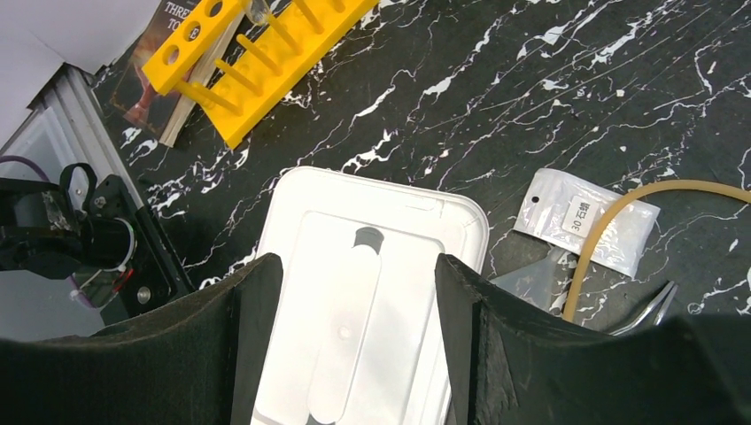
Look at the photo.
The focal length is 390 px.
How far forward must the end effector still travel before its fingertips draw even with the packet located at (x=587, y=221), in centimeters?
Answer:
10.5 cm
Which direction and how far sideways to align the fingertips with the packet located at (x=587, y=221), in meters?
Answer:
right: 0.176 m
